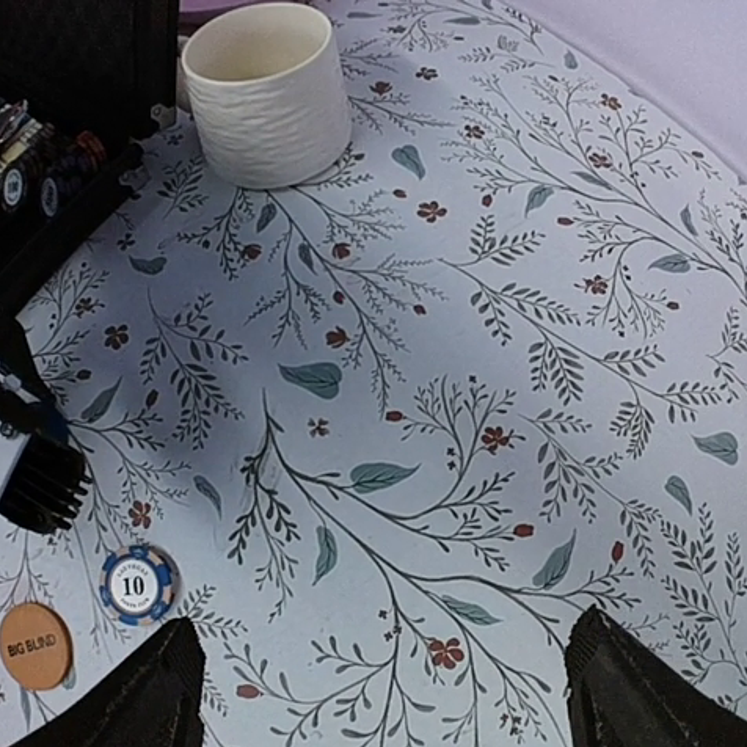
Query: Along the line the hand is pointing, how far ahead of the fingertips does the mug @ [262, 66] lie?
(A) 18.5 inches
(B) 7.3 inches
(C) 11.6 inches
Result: C
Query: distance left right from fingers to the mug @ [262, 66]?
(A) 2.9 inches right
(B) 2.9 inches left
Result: B
